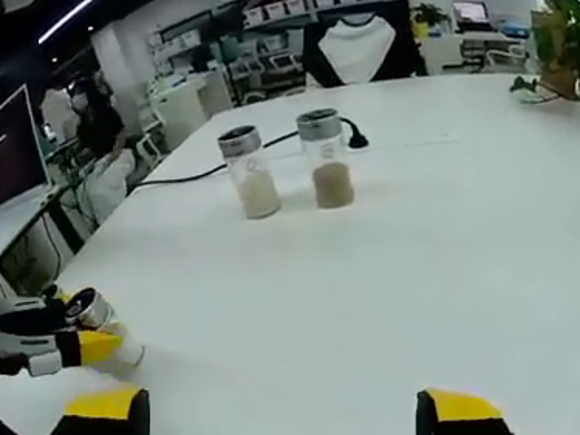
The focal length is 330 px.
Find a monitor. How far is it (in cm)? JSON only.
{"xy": [13, 180], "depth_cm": 56.2}
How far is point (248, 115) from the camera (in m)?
0.998
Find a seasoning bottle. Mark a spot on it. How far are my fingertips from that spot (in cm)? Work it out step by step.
Where the fingertips would meet: at (308, 381), depth ≈ 12.8 cm
Seasoning bottle: at (240, 144), depth ≈ 39.4 cm
Forward = object depth - fingertip depth = 39.4 - 12.8 = 26.6 cm
Right of the fingertips ≈ -6.3 cm
Down from the fingertips ≈ -18.7 cm
Total distance = √(forward² + right² + down²) = √(26.6² + (-6.3)² + (-18.7)²) = 33.1 cm
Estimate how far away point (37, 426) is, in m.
0.252
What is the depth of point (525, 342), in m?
0.202
